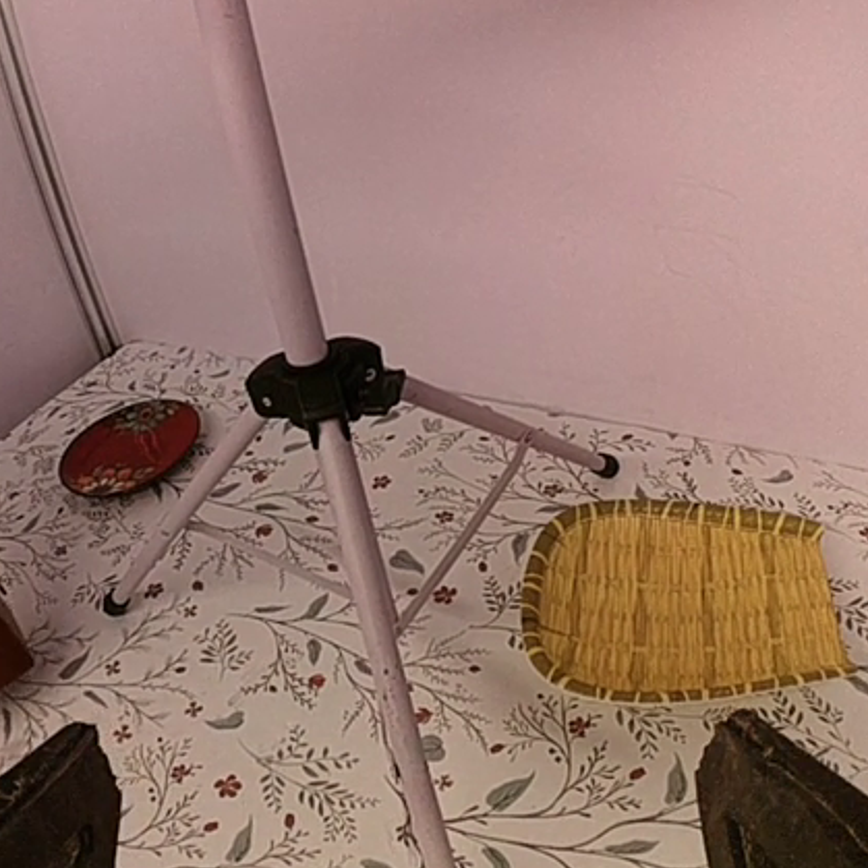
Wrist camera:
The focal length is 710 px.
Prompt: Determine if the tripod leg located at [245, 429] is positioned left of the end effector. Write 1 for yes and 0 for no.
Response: 1

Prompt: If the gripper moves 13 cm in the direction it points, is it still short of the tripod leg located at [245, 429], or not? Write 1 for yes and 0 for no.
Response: 1

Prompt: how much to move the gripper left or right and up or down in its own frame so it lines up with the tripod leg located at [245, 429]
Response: 7.5 cm left / 6.7 cm down

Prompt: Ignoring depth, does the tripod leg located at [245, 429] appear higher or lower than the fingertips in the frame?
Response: higher

